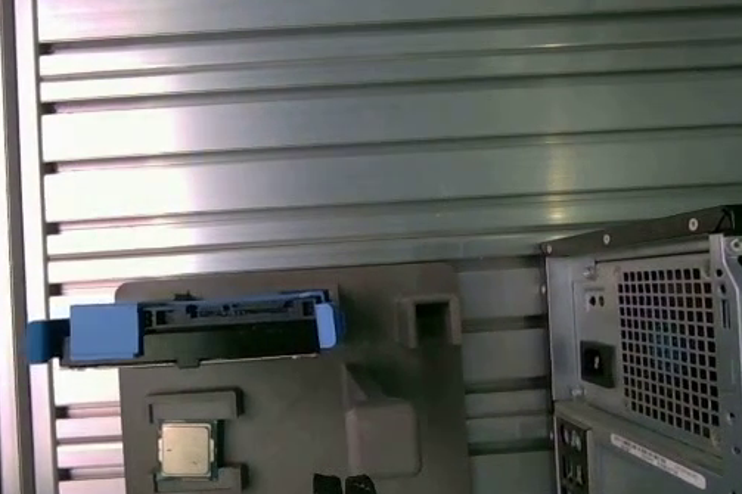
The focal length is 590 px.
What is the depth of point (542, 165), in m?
0.381
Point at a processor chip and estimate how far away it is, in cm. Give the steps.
Location: (186, 443)
Endpoints: (158, 449), (214, 449)
Apparent size = 214 − 158 = 56 px
Physical size ≈ 3.4 cm
Depth = focal length × physical size ÷ apparent size = 590 × 3.4 ÷ 56 = 35.8 cm
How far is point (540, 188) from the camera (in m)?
0.381
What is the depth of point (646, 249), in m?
0.283
